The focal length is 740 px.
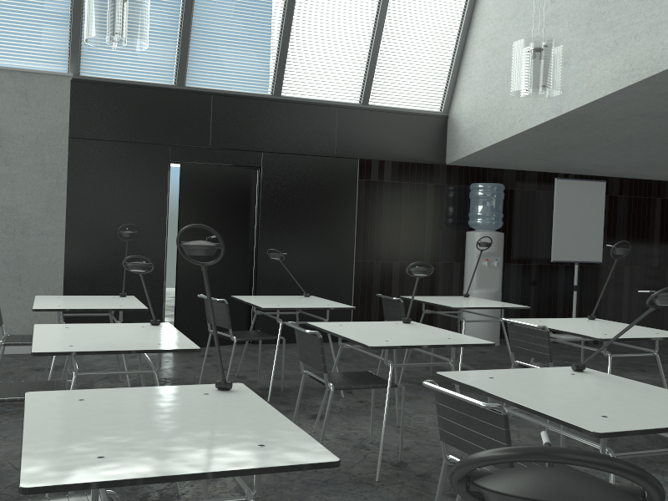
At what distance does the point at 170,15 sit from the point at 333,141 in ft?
6.78

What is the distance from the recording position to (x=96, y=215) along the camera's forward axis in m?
6.96

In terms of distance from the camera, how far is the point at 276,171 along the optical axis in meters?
7.62

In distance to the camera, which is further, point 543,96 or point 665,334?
point 543,96

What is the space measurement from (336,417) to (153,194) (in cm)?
338

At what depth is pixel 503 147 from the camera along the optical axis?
7642 mm

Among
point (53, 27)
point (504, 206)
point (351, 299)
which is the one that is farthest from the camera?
point (504, 206)

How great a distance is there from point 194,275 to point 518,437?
3753mm

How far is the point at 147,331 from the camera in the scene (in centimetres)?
370

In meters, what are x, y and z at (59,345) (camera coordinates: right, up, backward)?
(-1.19, -0.41, -3.20)

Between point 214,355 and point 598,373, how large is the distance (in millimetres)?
4468

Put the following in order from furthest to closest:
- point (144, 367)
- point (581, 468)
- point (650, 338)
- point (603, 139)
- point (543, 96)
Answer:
point (603, 139) → point (144, 367) → point (543, 96) → point (650, 338) → point (581, 468)

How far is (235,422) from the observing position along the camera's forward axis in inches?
80.6

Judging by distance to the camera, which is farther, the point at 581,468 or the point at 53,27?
the point at 53,27

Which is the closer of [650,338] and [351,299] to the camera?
[650,338]

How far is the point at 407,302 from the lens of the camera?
27.0 ft

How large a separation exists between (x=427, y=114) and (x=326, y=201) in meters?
1.54

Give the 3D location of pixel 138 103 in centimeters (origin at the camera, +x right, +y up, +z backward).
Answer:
(-188, 142, -706)

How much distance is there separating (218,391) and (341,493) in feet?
4.09

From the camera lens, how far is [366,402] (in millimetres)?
5196

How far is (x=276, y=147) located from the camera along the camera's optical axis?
24.9 feet

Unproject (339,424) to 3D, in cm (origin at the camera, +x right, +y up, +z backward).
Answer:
(3, -108, -459)

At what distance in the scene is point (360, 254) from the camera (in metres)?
7.98
